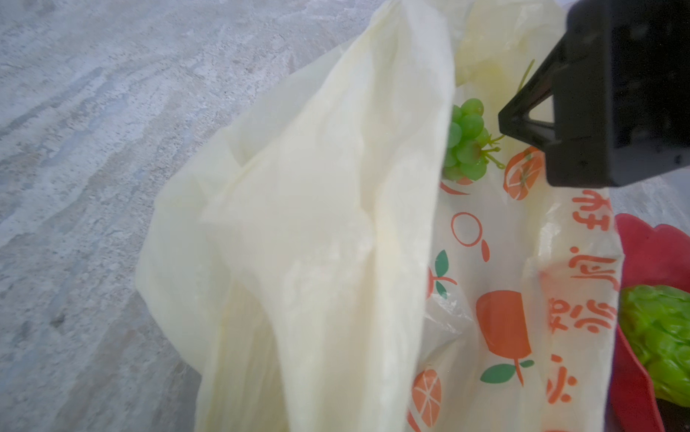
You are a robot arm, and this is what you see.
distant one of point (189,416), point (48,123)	Point (48,123).
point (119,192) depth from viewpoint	5.8 inches.
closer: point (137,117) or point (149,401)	Point (149,401).
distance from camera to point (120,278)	5.1 inches.
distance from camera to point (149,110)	7.0 inches.
